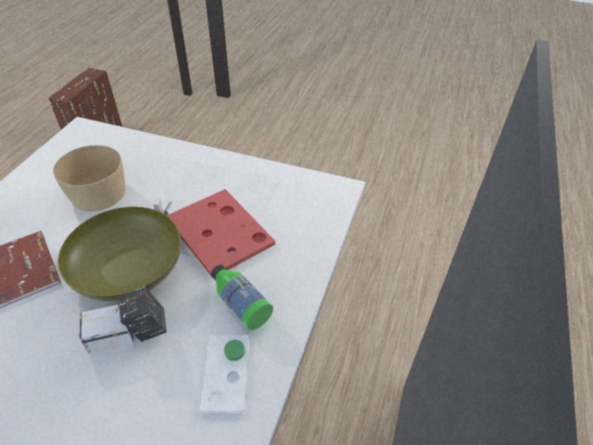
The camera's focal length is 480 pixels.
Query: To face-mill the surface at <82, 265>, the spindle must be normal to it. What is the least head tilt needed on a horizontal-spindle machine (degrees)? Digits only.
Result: 63
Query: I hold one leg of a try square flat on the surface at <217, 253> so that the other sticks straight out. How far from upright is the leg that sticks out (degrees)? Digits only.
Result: 0
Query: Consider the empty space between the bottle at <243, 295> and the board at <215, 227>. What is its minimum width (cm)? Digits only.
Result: 1.0
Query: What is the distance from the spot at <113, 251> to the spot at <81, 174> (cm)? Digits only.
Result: 25.8
